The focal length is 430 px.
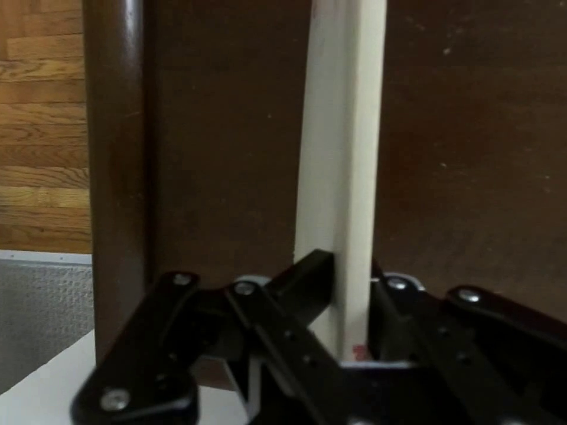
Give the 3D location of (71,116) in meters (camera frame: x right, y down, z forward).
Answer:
(-0.527, -0.239, 1.043)

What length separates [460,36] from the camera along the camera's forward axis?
26.0 cm

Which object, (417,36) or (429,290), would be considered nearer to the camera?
(417,36)

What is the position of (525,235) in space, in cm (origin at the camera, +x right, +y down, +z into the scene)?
(14.4, 1.4, 27.1)

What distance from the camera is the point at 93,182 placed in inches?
11.01

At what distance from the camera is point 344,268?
136mm

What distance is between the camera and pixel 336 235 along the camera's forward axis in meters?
0.149

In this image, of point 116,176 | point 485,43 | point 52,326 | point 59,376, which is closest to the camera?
point 485,43

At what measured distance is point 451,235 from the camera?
0.278 m

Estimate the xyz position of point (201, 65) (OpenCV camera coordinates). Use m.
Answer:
(-0.055, -0.098, 0.287)

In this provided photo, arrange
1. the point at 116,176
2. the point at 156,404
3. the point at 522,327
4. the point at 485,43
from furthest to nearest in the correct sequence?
the point at 116,176 → the point at 485,43 → the point at 522,327 → the point at 156,404

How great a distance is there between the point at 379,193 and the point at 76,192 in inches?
38.95

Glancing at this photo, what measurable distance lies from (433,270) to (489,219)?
45mm

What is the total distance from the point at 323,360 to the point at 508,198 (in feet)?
0.729

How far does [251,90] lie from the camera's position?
0.284m

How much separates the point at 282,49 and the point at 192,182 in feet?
0.349

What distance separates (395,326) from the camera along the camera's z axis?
0.364 ft

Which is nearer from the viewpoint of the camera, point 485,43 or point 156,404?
point 156,404

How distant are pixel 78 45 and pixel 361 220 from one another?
1.096m

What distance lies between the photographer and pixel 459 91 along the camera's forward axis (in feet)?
0.867

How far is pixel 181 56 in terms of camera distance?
0.288 meters

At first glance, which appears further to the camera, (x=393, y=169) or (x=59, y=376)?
(x=59, y=376)

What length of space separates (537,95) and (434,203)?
3.21 inches
